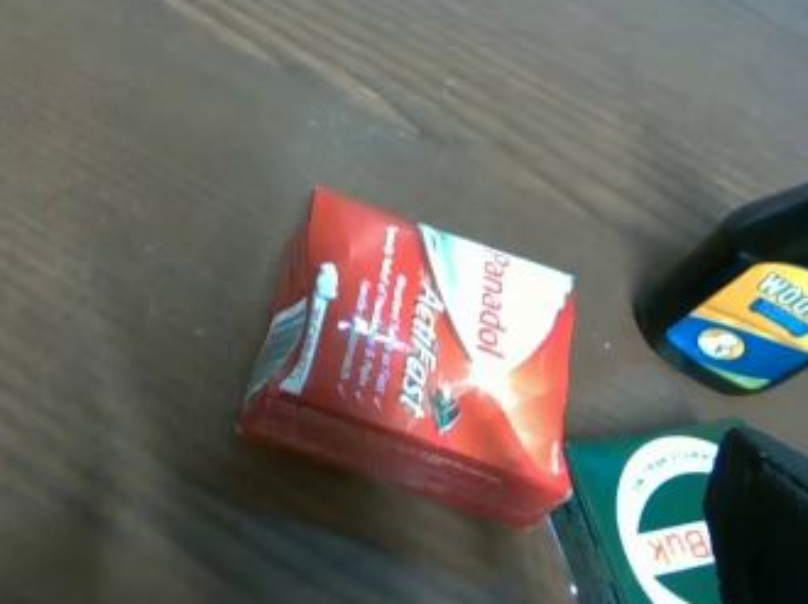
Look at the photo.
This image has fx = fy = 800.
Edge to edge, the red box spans 8.5 centimeters.
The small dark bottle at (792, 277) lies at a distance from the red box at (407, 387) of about 12.2 centimeters.
